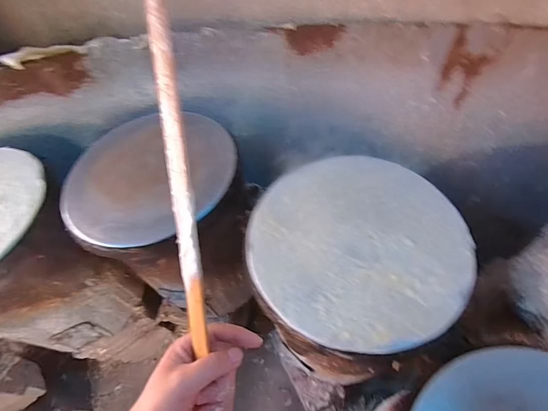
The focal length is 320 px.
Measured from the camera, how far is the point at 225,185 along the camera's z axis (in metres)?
0.650

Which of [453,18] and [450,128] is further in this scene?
[450,128]

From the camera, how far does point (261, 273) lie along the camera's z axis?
0.532 metres

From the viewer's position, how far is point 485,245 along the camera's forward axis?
995mm

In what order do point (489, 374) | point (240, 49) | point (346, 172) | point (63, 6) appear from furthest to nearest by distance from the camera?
1. point (63, 6)
2. point (240, 49)
3. point (346, 172)
4. point (489, 374)

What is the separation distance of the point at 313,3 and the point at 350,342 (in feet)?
2.428

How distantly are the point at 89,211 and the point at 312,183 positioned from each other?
455 mm

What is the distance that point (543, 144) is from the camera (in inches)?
31.22

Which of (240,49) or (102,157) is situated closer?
(102,157)

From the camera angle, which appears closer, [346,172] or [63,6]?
[346,172]

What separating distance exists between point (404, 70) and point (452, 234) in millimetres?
435

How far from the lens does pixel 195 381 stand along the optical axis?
265 mm

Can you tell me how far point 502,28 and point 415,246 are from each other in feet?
1.684

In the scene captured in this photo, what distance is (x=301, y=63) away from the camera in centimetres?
80.8

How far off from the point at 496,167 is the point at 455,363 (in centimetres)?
65.2

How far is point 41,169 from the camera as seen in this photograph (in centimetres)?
73.7

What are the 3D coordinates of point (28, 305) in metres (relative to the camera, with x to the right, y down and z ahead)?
(-0.544, 0.221, 0.704)

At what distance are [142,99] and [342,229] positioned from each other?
0.670m

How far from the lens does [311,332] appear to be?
1.570 ft

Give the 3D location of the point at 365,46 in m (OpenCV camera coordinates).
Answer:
(0.214, -0.371, 0.745)

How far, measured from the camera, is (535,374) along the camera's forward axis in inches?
16.99

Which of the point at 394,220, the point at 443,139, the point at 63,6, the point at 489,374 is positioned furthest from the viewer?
the point at 63,6

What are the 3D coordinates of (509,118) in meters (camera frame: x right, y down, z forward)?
(0.582, -0.215, 0.787)
